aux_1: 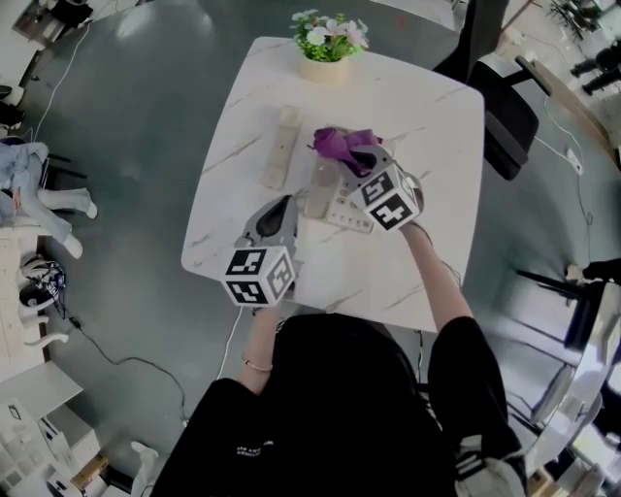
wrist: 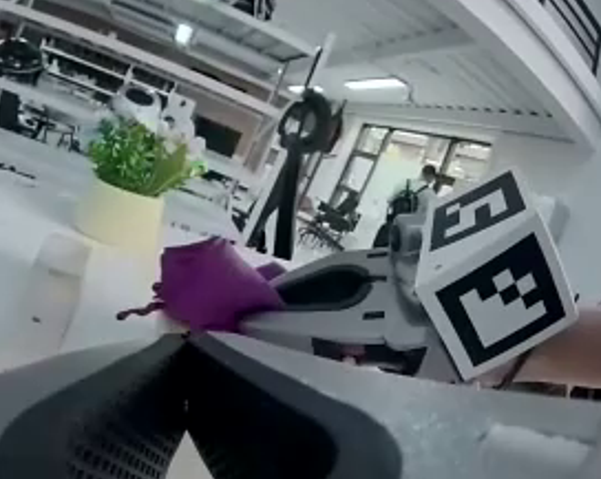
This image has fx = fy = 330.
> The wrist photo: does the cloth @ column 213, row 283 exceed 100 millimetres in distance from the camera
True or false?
true
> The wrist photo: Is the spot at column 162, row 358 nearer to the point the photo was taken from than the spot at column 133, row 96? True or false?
true
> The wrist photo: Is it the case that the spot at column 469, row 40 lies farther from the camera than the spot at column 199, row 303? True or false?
true
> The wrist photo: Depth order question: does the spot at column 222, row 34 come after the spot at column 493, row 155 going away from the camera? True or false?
false
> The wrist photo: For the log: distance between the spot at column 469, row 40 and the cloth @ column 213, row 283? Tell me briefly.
I get 3282 millimetres.
